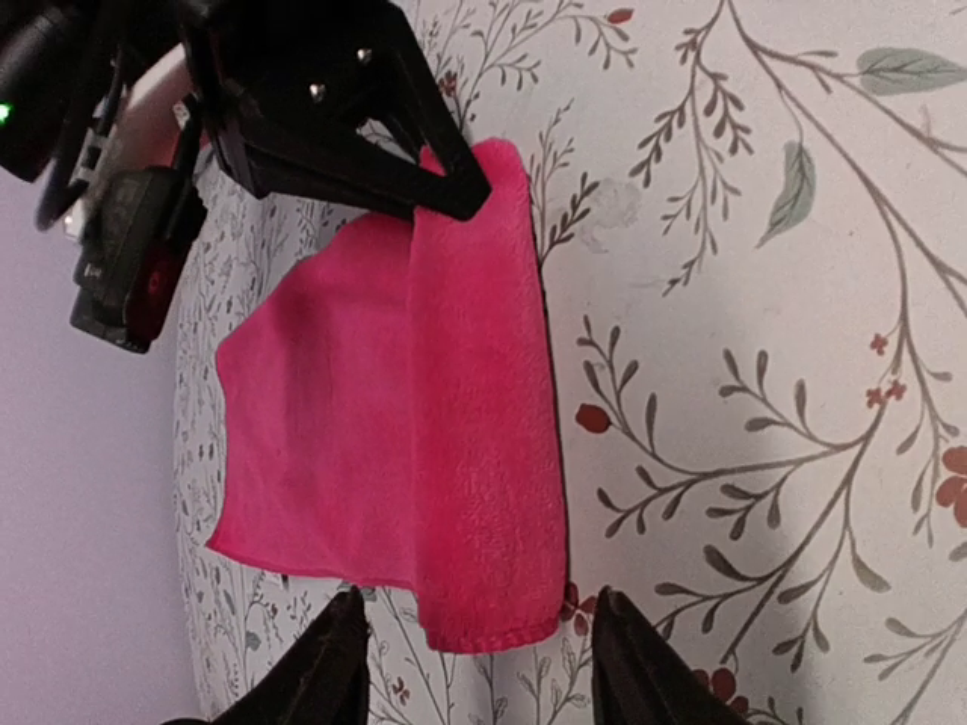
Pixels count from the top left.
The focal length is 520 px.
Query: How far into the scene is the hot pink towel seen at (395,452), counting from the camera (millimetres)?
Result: 184 millimeters
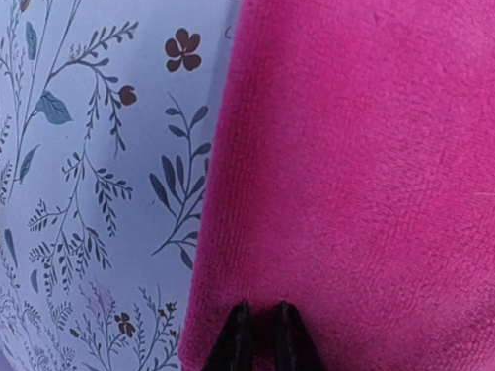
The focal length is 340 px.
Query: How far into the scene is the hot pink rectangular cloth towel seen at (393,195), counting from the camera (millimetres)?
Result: 74 millimeters
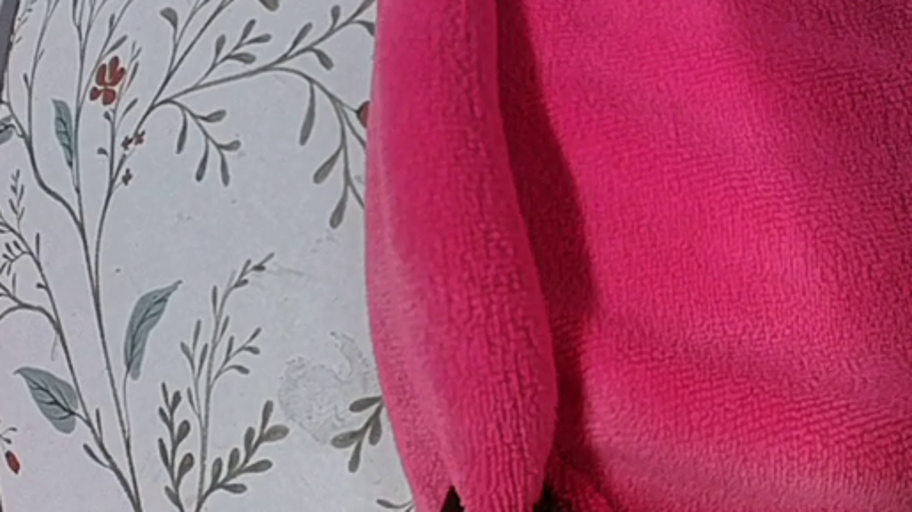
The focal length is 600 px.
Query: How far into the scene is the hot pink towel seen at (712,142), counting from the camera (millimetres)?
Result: 99 millimeters
